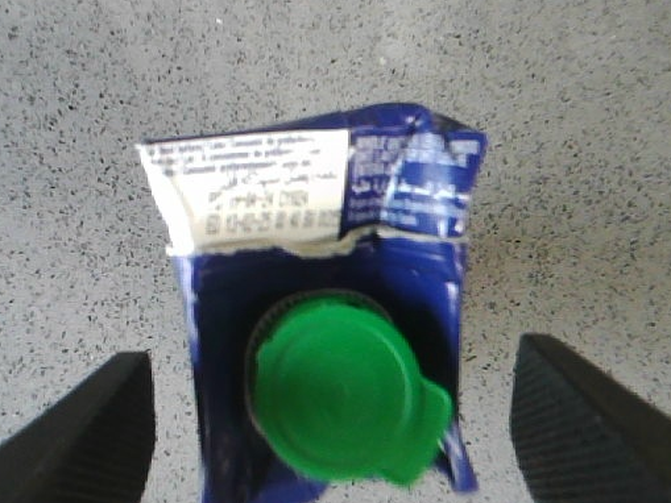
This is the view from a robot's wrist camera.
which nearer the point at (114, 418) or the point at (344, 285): the point at (114, 418)
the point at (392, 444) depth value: 11.7 cm
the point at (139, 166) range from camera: 33.2 cm
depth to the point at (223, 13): 34.6 cm
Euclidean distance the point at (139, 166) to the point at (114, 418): 25.8 cm
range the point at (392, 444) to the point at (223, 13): 28.9 cm
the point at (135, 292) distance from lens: 32.3 cm
